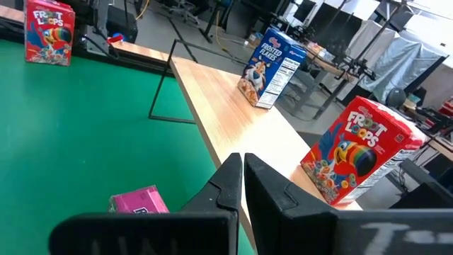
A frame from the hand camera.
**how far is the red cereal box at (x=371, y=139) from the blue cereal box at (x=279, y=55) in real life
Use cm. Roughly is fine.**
About 19 centimeters.

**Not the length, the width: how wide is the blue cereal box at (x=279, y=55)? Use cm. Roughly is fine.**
About 8 centimeters.

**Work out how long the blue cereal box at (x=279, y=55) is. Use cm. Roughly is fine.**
About 12 centimeters.

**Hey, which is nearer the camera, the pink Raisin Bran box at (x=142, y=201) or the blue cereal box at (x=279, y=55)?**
The pink Raisin Bran box.

